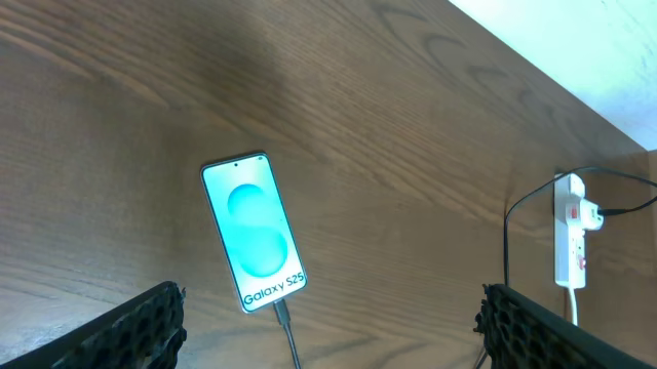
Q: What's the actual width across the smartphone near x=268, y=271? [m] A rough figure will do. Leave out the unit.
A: 0.07
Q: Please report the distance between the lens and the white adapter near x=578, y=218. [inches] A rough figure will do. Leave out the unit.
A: 22
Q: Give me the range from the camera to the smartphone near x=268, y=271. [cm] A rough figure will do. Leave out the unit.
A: 33
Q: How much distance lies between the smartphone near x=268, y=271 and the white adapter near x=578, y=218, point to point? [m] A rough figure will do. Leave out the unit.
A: 0.54
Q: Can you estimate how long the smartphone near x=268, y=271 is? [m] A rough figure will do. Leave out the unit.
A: 0.15
